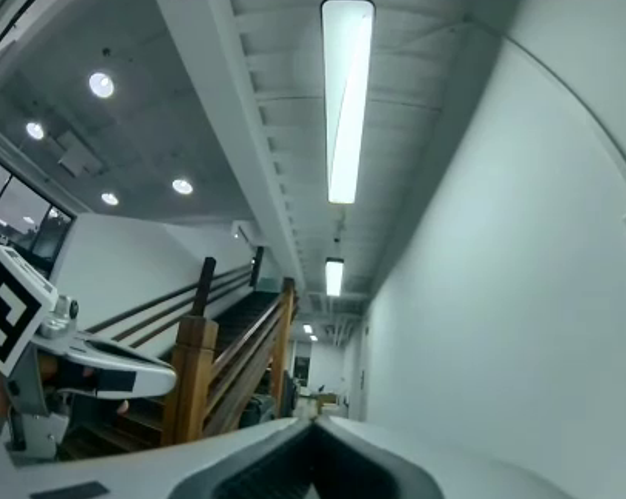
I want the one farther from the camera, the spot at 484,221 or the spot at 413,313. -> The spot at 413,313.
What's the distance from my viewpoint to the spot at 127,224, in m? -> 2.22 m.
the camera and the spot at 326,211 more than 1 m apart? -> Yes.
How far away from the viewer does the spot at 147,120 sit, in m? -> 1.91 m.
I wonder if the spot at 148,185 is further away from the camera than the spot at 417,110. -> Yes.
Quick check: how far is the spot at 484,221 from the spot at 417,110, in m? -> 0.93 m.
